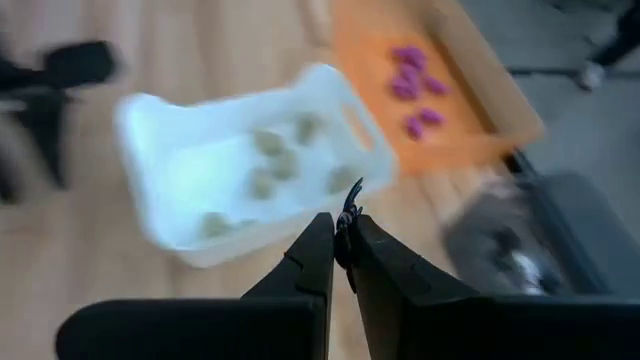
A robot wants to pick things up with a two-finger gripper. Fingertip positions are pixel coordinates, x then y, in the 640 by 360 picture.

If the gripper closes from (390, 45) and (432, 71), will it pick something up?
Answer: Yes

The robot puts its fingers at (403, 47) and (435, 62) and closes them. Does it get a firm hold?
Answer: No

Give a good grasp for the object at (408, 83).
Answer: [[392, 67], [428, 81]]

